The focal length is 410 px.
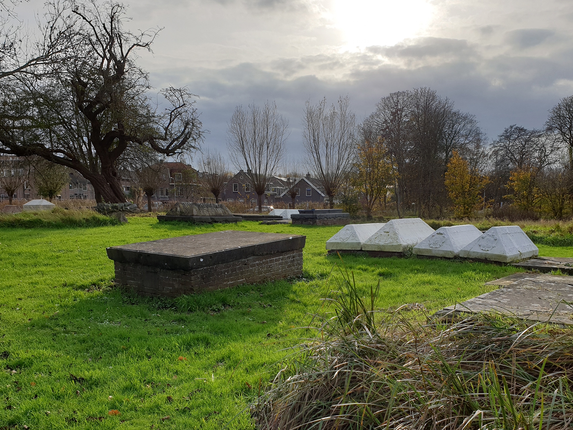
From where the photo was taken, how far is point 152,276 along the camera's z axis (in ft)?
19.5

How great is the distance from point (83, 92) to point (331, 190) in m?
16.1

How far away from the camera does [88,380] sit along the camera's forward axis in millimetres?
3368

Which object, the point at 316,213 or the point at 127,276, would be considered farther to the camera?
the point at 316,213

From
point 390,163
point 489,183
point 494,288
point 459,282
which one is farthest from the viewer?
point 489,183

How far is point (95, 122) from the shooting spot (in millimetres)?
20008

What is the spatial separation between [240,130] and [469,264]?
25.3m

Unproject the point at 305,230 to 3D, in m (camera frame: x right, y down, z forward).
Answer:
(0.78, 0.63, 16.34)

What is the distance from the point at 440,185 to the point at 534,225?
39.5ft

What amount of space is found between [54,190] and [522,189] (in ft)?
111

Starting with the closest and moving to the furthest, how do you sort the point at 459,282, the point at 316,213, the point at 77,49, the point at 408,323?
the point at 408,323
the point at 459,282
the point at 77,49
the point at 316,213

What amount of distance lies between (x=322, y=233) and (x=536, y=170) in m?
15.8

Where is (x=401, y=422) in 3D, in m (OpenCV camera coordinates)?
(0.51, 0.91, 1.78)

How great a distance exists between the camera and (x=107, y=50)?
20493mm

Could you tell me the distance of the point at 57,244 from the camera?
10466 mm

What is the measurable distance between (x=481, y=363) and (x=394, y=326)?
59 cm

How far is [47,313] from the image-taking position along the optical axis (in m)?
5.21

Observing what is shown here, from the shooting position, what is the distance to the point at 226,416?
275 centimetres

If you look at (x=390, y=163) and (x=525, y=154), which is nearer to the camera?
(x=390, y=163)

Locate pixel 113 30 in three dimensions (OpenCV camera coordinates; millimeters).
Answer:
(-8484, -9038, 20498)

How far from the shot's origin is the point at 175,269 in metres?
5.65

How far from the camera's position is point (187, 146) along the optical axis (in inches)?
862
